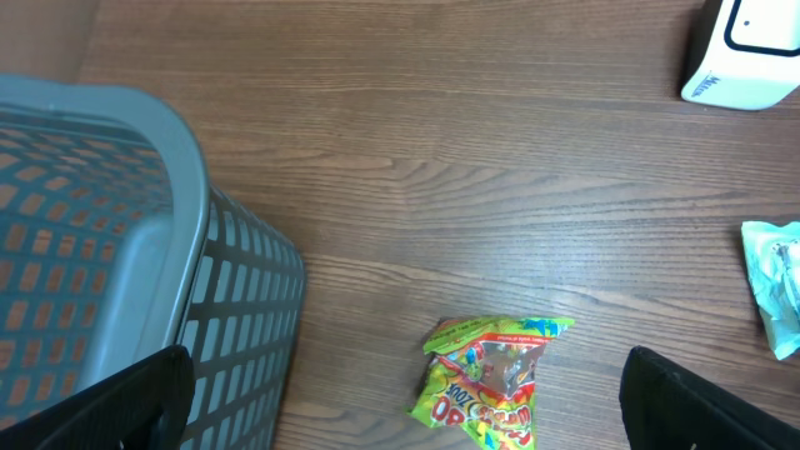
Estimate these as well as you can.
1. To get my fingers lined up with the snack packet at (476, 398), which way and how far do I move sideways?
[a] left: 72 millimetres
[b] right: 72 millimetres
[b] right: 72 millimetres
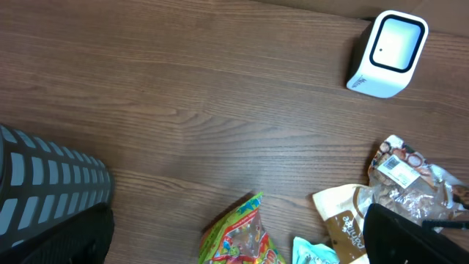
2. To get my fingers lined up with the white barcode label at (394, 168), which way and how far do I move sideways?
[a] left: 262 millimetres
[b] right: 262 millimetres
[b] right: 262 millimetres
